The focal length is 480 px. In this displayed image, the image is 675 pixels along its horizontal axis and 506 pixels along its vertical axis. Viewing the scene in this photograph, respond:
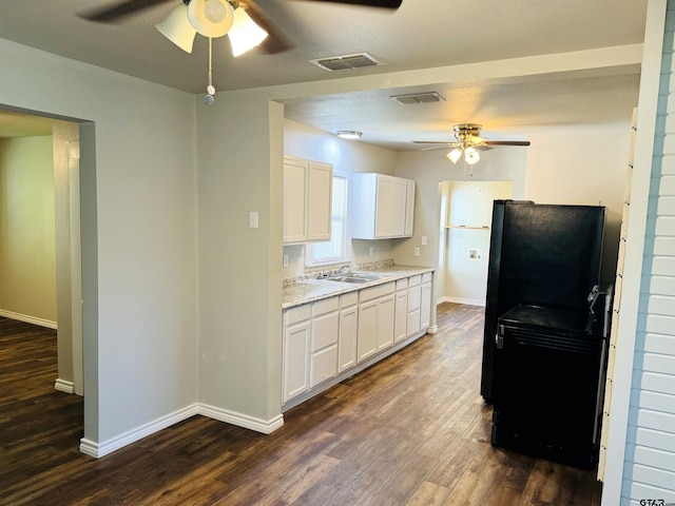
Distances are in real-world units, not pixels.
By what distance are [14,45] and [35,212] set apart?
15.0ft

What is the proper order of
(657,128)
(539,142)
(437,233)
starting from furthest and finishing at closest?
(437,233) > (539,142) > (657,128)

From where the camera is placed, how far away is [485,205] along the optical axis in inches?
326

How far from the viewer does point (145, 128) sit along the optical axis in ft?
10.5

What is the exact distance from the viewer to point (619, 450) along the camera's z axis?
2000mm

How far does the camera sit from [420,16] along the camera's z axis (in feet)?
6.57

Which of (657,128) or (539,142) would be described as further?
(539,142)

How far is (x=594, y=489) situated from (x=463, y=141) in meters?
2.90

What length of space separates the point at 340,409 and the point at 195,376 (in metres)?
1.20

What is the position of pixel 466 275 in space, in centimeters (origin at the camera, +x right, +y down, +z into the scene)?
(233, 41, 859)

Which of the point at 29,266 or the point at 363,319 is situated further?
the point at 29,266

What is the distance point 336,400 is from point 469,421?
1118 mm

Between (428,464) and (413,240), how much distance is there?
3.73 m

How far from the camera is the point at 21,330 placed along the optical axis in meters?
6.10

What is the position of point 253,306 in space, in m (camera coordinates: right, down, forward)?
(-0.60, 0.38, 3.43)

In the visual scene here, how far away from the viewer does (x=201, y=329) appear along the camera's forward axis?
3684 mm

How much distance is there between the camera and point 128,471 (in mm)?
2881

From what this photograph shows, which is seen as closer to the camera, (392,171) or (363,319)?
(363,319)

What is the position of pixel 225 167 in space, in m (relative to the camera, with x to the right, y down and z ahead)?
(-0.82, -0.63, 3.48)

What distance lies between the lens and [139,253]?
10.6 ft

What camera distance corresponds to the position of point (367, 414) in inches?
152

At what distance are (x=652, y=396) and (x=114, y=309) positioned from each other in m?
2.98

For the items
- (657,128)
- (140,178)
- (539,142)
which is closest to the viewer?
(657,128)
